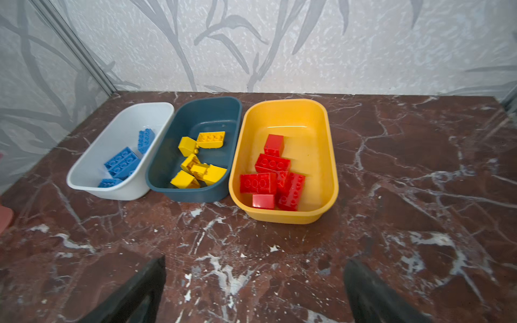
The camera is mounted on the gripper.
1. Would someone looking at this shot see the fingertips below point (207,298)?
No
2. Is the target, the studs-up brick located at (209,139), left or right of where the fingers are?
Left
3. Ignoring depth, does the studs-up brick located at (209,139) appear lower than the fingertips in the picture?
No
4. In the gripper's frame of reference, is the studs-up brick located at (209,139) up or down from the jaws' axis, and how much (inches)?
Down by 2.3 inches
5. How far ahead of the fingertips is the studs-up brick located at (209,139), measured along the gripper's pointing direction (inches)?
13.4 inches
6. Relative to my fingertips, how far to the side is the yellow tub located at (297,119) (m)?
Right by 0.108 meters
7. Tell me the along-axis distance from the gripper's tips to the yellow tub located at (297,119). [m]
0.349 meters
